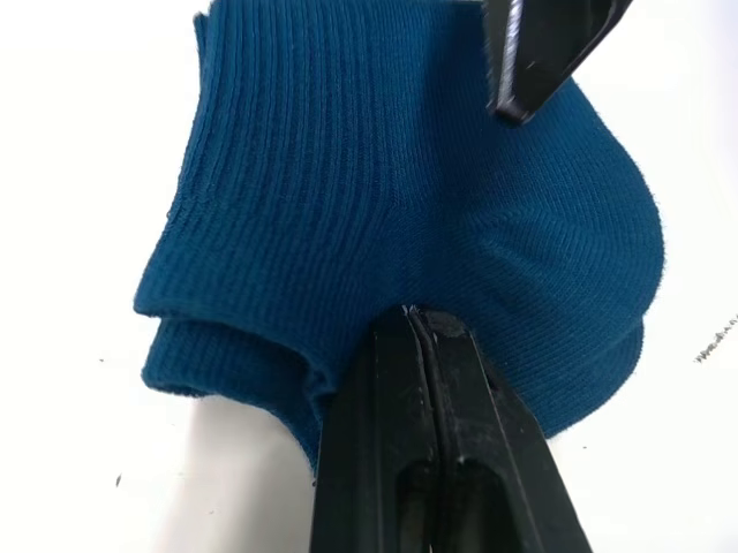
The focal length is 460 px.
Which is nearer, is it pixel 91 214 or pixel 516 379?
pixel 516 379

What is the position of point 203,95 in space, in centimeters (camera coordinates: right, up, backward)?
(-3.1, 3.3, -8.5)

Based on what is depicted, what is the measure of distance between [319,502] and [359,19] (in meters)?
0.099

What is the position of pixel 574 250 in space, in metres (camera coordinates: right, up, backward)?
(0.042, 0.004, -0.092)

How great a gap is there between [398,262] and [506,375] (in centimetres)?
3.1

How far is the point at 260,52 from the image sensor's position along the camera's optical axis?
3.61 inches

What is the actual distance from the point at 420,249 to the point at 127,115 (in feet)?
0.357

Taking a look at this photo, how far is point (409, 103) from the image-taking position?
0.347 feet

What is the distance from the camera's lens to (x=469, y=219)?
0.098 m

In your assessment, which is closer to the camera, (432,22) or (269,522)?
(269,522)

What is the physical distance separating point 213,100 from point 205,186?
0.018m

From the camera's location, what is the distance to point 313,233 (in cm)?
8.3

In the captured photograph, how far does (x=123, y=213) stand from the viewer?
12.7 cm

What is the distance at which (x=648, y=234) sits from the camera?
0.310ft

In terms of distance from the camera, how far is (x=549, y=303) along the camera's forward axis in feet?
0.290

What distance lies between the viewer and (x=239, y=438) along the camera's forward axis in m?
0.098

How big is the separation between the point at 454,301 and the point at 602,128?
5.5 cm

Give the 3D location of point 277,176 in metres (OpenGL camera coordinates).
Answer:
(-0.016, 0.017, -0.083)

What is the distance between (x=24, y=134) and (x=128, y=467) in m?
0.114

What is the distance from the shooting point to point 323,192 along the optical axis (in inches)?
3.42
